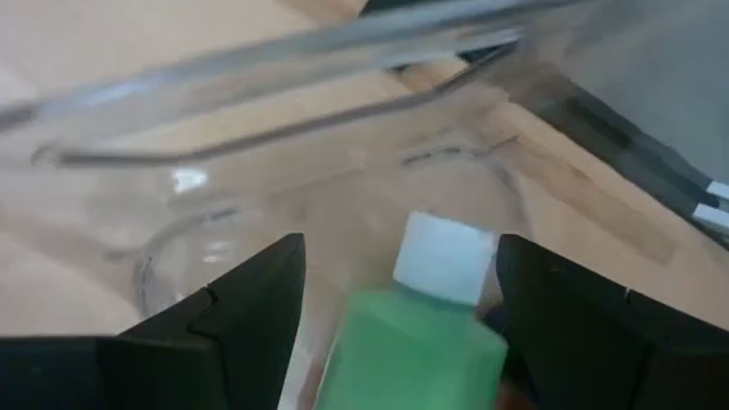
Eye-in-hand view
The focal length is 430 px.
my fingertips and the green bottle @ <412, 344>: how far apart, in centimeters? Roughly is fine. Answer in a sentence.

Measured at the fingertips, my distance to the green bottle @ <412, 344> is 3 cm.

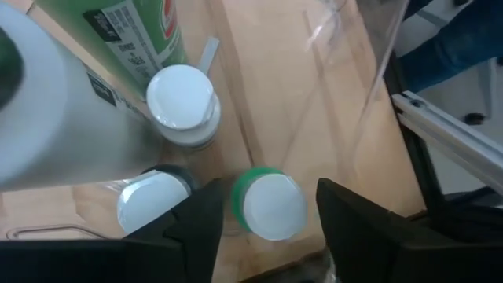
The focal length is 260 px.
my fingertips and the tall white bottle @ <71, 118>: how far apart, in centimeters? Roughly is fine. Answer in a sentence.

Measured at the fingertips, my distance to the tall white bottle @ <71, 118> is 8 cm.

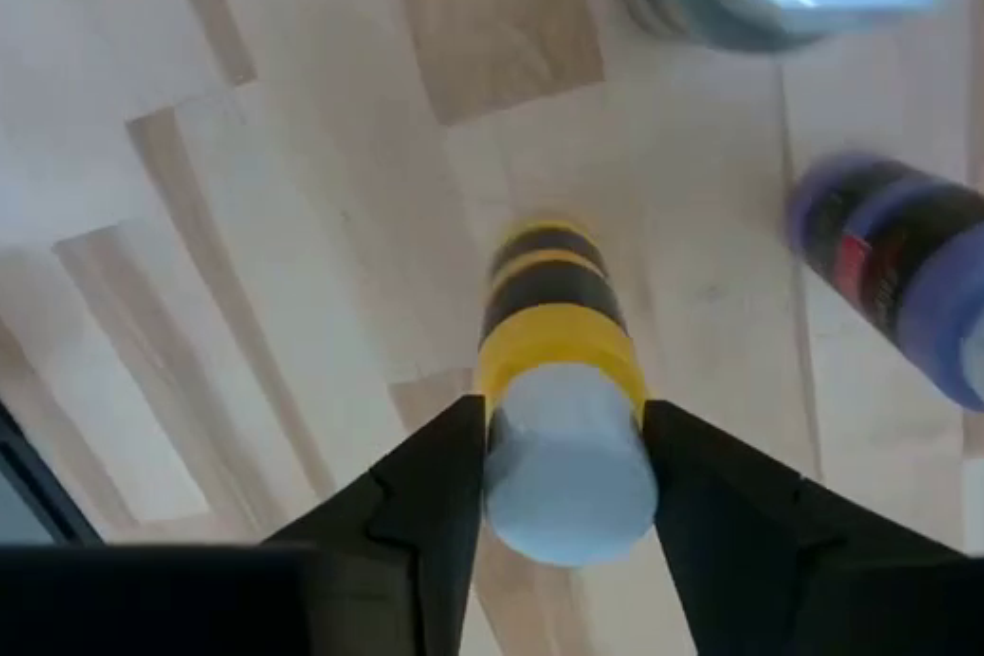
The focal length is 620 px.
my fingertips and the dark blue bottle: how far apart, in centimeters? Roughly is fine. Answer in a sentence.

Measured at the fingertips, my distance to the dark blue bottle is 7 cm.

